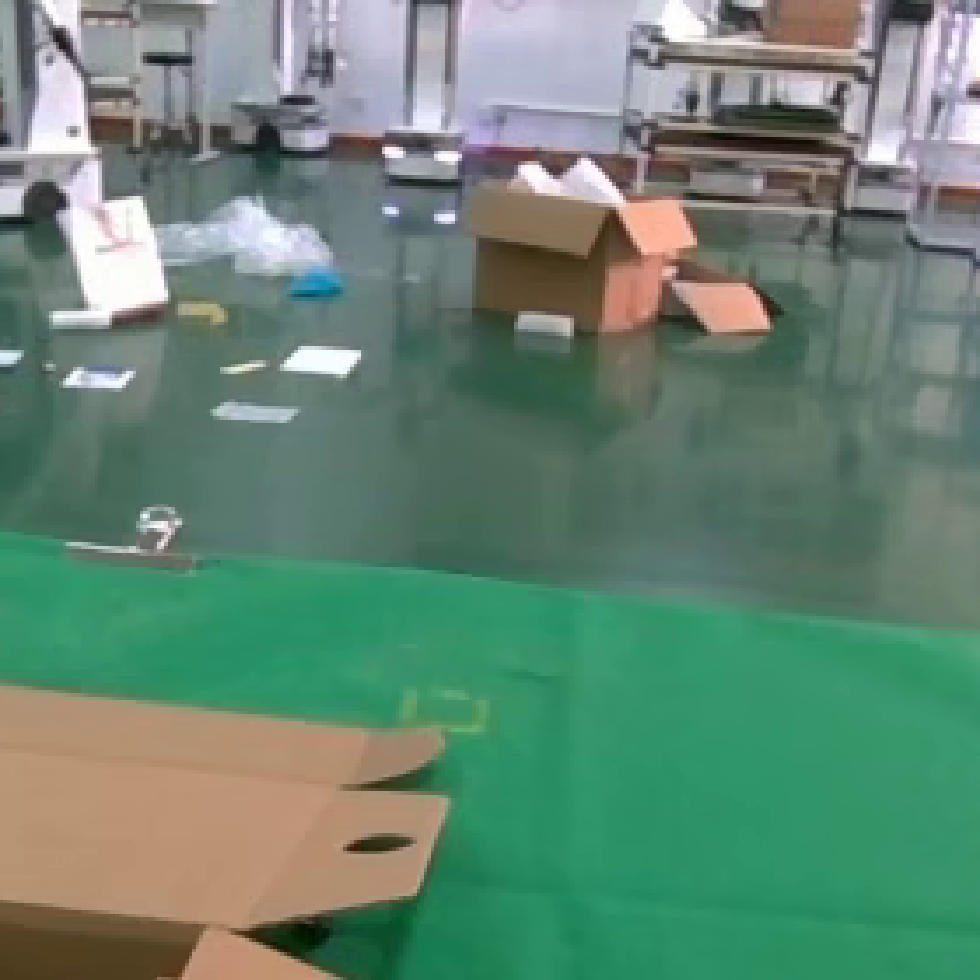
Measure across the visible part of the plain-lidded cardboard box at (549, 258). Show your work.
Real size ≈ 52.9 cm
Opposite edges: (478, 252), (663, 269)
Size in pixels = √((663 - 478)² + (269 - 252)²) = 186 px
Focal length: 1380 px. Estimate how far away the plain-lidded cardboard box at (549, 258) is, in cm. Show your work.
Distance = focal length · real size / size in pixels = 1380 · 52.9 / 186 = 392.5 cm
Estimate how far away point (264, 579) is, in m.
0.733
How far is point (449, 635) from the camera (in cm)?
68.9
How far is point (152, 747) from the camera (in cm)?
57.6
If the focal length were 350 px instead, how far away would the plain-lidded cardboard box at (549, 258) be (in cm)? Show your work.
Distance = focal length · real size / size in pixels = 350 · 52.9 / 186 = 99.5 cm
